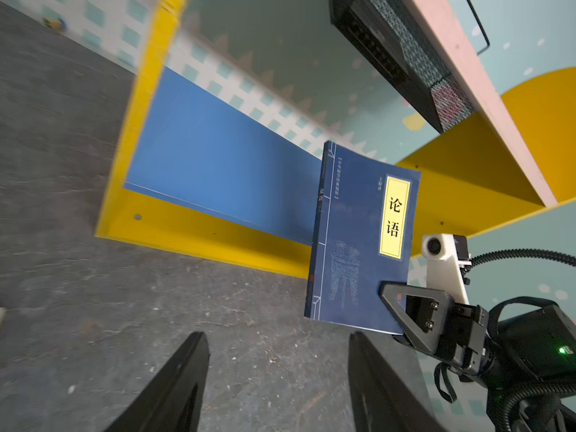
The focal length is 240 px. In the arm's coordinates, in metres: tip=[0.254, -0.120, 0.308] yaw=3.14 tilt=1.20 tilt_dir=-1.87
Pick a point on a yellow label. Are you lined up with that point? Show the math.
Yellow label: at (395, 217)
Spot straight below the gripper: (120, 383)
Gap right in the image ≈ 0.201 m
Gap up in the image ≈ 0.150 m
Image right, in the arm's axes = (cos(yaw), sin(yaw)) = (cos(3.14), sin(3.14)) = (-1.000, 0.002)
Image up, in the arm's axes = (-sin(yaw), cos(yaw)) = (-0.002, -1.000)
Move = gap right × image right + gap up × image up = 0.201 × (-1.000, 0.002) + 0.150 × (-0.002, -1.000) = (-0.201, -0.150) m
Goal = tip + move = (0.254, -0.120) + (-0.201, -0.150) = (0.053, -0.270) m
Length of the move = √((-0.201)² + (-0.150)²) = 0.251 m
Lined up (within 0.02 m)? 0.251 ≥ 0.02, so no
